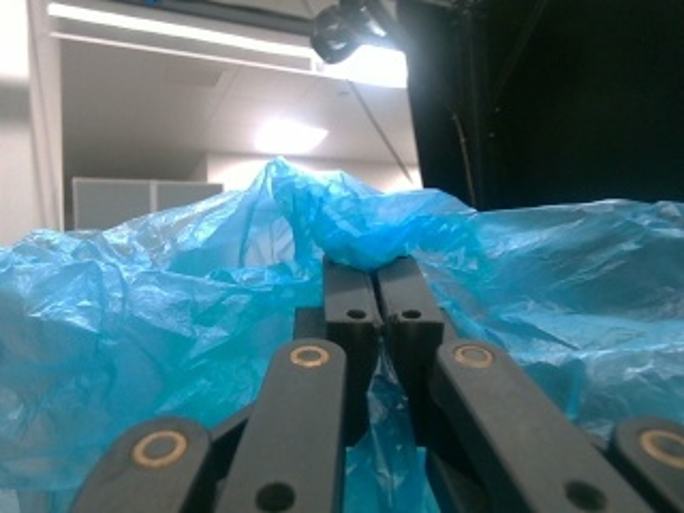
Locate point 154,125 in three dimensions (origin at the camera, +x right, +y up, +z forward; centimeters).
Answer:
(-140.1, 98.4, 337.5)

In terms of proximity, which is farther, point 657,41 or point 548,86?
point 548,86

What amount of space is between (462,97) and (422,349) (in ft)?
5.984

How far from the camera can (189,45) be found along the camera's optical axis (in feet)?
7.566

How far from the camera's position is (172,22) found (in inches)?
87.01

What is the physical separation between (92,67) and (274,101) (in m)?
1.254

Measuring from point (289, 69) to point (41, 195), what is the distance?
1530 mm

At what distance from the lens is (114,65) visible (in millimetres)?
2649

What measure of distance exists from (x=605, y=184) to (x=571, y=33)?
1.681ft

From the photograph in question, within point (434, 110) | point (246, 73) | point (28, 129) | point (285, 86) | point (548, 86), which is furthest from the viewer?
point (285, 86)

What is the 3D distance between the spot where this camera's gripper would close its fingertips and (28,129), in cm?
153.0

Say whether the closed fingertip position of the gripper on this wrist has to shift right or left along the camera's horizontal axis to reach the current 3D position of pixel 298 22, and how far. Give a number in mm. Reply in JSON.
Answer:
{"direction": "left", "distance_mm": 221}

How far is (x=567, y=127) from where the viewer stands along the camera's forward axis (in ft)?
4.978

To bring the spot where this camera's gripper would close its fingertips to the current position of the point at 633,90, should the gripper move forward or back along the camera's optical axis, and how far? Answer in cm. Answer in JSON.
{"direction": "forward", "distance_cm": 125.2}

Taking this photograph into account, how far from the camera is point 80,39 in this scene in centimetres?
211.9

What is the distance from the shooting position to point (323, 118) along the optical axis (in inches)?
151.68

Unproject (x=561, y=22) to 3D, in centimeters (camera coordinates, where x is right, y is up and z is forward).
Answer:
(71.2, 76.4, 154.0)

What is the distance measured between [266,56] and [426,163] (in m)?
1.300

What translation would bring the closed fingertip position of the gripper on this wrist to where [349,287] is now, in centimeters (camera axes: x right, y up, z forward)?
(-0.3, 0.0, -1.5)

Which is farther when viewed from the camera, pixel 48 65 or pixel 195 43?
pixel 195 43

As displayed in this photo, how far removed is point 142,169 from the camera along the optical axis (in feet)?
13.233

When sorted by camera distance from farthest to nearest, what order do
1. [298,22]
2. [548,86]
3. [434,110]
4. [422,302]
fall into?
[298,22], [434,110], [548,86], [422,302]

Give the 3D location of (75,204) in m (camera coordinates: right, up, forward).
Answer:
(-1.188, 0.234, 1.990)

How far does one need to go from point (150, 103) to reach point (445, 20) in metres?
2.166

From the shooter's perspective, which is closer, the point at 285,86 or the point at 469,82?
the point at 469,82

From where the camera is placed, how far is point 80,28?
6.898ft

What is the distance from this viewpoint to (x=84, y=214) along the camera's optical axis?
6.578 feet
